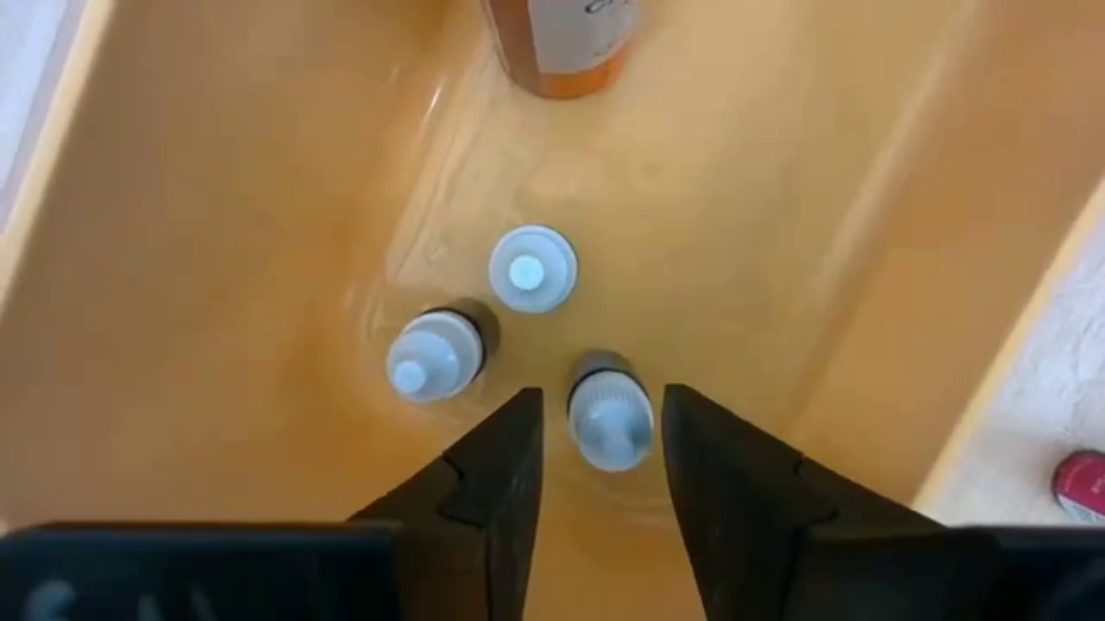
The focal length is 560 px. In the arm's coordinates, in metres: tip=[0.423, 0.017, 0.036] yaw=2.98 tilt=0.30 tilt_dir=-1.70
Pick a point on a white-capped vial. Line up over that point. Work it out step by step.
White-capped vial: pixel (608, 414)
Spot straight below the gripper: (609, 413)
Offset right in the picture ~ 0.000 m
Offset up in the picture ~ 0.001 m
Picture right, in the arm's axes = (cos(yaw), sin(yaw)) = (cos(2.98), sin(2.98)) = (-0.987, 0.161)
Picture up, in the arm's axes = (-sin(yaw), cos(yaw)) = (-0.161, -0.987)
Move = offset right * picture right + offset up * picture up = 0.000 * (-0.987, 0.161) + 0.001 * (-0.161, -0.987) = (0.000, -0.001) m
New position = tip + move = (0.423, 0.017) + (0.000, -0.001) = (0.423, 0.016) m
Length of the move = sqrt(0.000**2 + (-0.001)**2) = 0.001 m
Lined up to begin with (within 0.02 m)? 0.001 < 0.02, so yes
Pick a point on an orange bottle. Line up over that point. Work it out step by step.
Orange bottle: pixel (561, 42)
Spot straight below the gripper: (609, 413)
Offset right in the picture ~ -0.008 m
Offset up in the picture ~ 0.070 m
Picture right, in the arm's axes = (cos(yaw), sin(yaw)) = (cos(2.98), sin(2.98)) = (-0.987, 0.161)
Picture up, in the arm's axes = (-sin(yaw), cos(yaw)) = (-0.161, -0.987)
Move = offset right * picture right + offset up * picture up = -0.008 * (-0.987, 0.161) + 0.070 * (-0.161, -0.987) = (-0.003, -0.070) m
New position = tip + move = (0.423, 0.017) + (-0.003, -0.070) = (0.420, -0.053) m
Length of the move = sqrt((-0.003)**2 + (-0.070)**2) = 0.070 m
Lined up to begin with (within 0.02 m)? 0.070 >= 0.02, so no
